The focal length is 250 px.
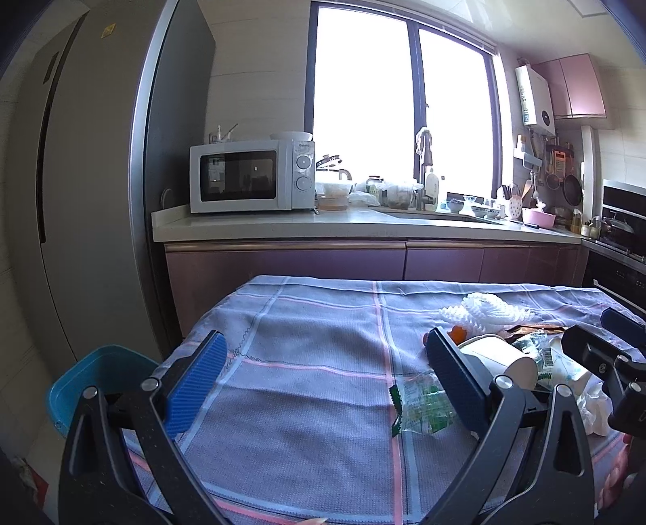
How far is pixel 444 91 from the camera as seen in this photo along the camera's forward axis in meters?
1.240

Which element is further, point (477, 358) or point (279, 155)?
point (279, 155)

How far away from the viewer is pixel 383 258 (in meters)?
0.718

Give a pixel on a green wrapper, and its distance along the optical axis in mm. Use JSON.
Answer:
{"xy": [420, 404], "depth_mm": 191}

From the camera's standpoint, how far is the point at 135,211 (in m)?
0.506

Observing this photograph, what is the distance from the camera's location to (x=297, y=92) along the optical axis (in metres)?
1.036

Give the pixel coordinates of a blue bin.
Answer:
(101, 376)

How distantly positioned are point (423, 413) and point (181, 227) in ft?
2.252

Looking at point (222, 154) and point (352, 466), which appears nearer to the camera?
point (352, 466)

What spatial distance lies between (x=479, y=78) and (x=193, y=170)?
78.62 inches

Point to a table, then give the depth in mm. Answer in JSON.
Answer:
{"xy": [307, 323], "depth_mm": 315}

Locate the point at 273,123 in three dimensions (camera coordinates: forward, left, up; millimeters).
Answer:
(1065, 255, 672)

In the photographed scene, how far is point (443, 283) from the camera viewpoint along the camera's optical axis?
1.457 ft

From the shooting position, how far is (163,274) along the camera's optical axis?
653 mm

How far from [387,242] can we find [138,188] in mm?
728

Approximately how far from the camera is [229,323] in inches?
11.88

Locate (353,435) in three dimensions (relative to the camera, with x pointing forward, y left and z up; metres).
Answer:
(0.162, -0.022, -0.138)

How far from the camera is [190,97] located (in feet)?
2.469

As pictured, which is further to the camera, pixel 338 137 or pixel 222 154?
pixel 338 137

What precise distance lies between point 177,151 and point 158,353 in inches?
27.78
